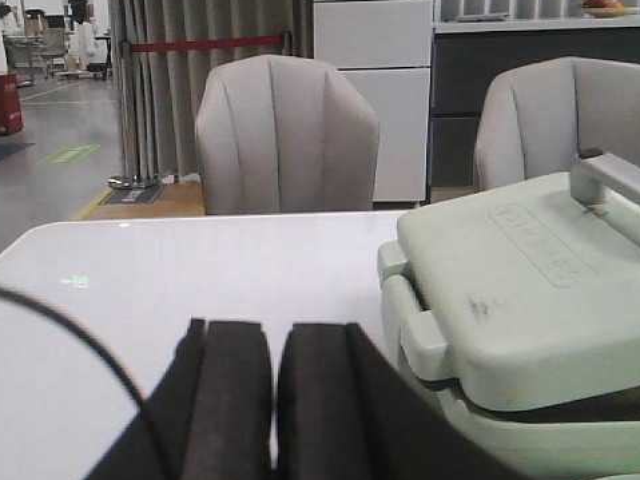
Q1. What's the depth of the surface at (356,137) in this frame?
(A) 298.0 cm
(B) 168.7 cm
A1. (B) 168.7 cm

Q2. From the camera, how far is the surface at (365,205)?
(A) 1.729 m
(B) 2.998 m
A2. (A) 1.729 m

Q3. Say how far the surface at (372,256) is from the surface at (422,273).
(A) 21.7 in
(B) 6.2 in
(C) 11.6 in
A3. (C) 11.6 in

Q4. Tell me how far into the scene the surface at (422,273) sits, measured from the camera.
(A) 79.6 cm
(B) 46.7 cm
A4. (B) 46.7 cm

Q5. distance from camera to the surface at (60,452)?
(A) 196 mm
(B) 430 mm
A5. (B) 430 mm

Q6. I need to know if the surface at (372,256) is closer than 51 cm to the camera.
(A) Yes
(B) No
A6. (B) No

